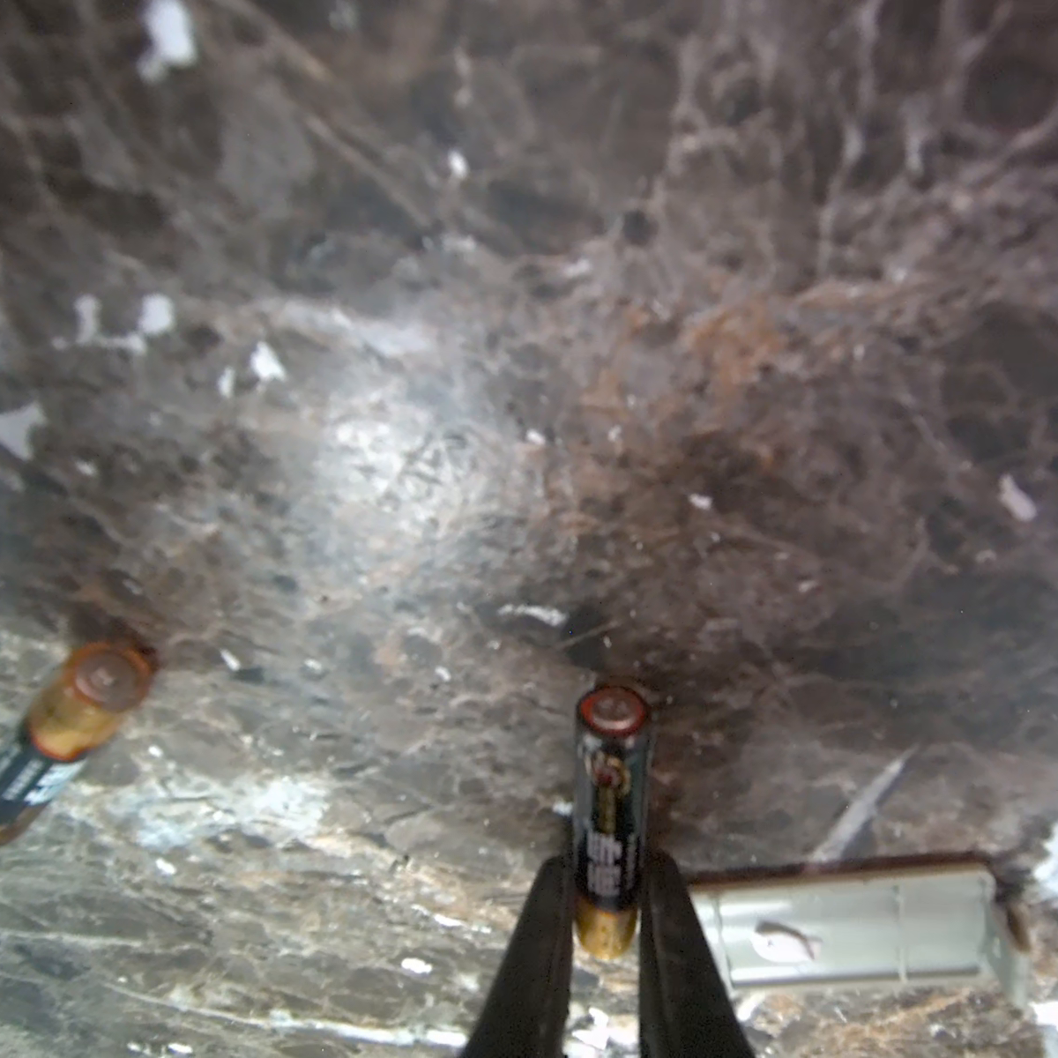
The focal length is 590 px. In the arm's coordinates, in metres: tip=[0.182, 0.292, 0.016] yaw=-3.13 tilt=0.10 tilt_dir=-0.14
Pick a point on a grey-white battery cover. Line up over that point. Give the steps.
Grey-white battery cover: pixel (853, 924)
Where the gripper would land: (596, 888)
Gap right in the picture: about 0.043 m
Gap up in the picture: about -0.008 m
Picture right, in the arm's axes = (cos(yaw), sin(yaw)) = (cos(-3.13), sin(-3.13)) = (-1.000, -0.012)
Picture up, in the arm's axes = (-sin(yaw), cos(yaw)) = (0.012, -1.000)
Move = gap right * picture right + gap up * picture up = 0.043 * (-1.000, -0.012) + (-0.008) * (0.012, -1.000) = (-0.043, 0.007) m
Target = tip + move = (0.182, 0.292) + (-0.043, 0.007) = (0.139, 0.299) m
Length of the move = sqrt((-0.043)^2 + 0.007^2) = 0.044 m
Lined up to begin with (within 0.02 m)? 0.044 >= 0.02, so no
